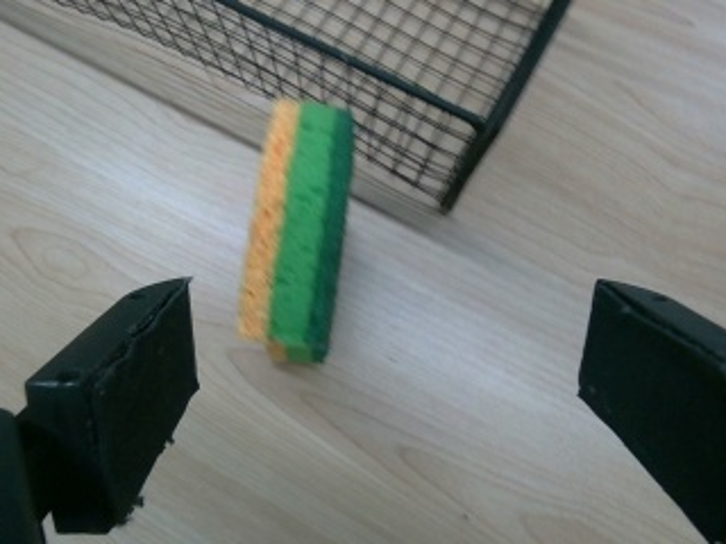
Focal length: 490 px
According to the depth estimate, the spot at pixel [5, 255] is 23.3 centimetres from the camera.
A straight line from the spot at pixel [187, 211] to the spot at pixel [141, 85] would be 8.0 centimetres long.
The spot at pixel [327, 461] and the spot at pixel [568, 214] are 16.6 centimetres apart.
